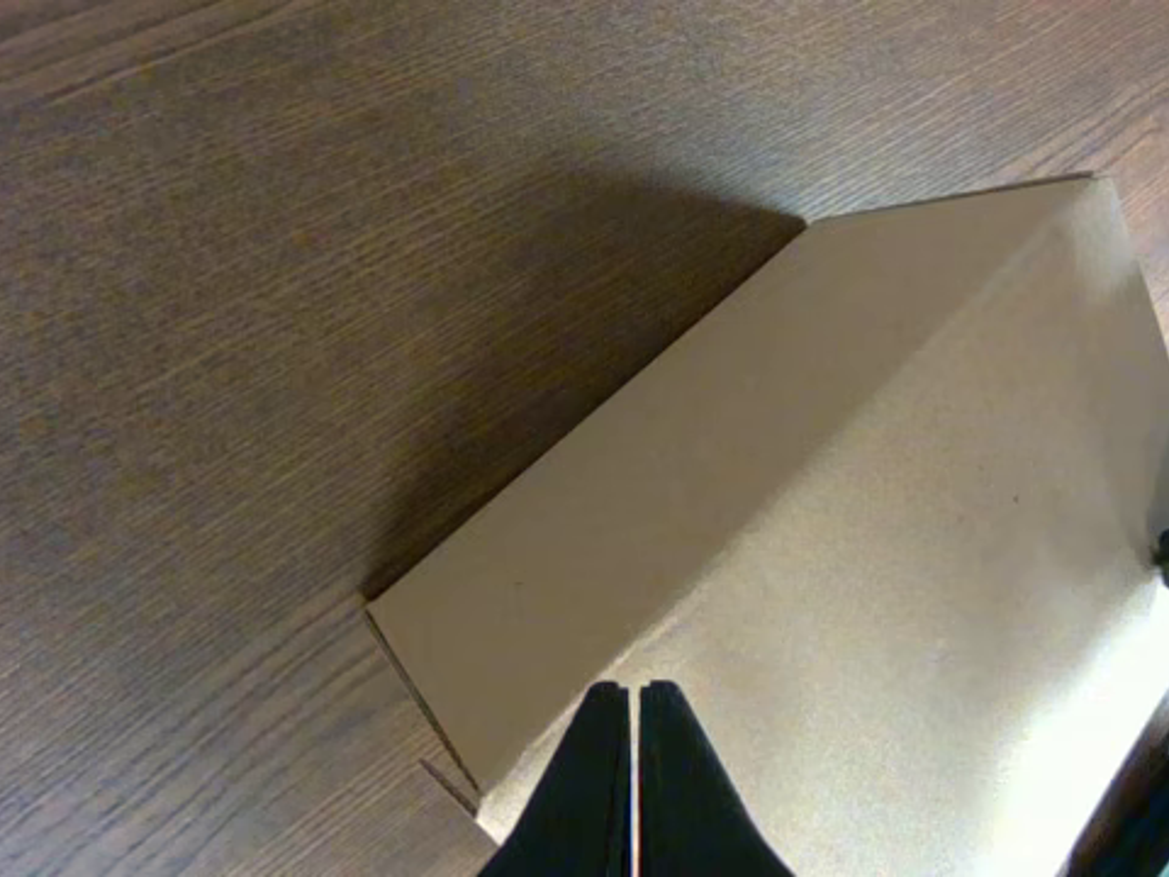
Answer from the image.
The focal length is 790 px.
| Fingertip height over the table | 5.5 inches |
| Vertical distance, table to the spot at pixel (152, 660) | 0.0 inches |
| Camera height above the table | 8.6 inches |
